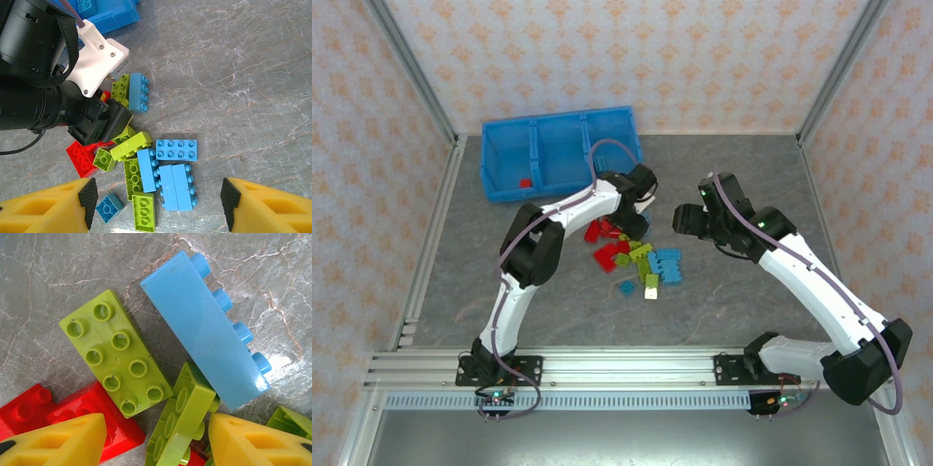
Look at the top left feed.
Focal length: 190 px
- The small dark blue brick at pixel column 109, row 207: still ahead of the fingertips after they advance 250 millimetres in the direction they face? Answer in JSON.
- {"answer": false}
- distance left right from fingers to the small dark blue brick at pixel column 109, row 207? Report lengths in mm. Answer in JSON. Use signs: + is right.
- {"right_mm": -79}
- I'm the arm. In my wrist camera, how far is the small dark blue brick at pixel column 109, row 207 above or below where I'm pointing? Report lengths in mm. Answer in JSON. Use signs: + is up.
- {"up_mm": -195}
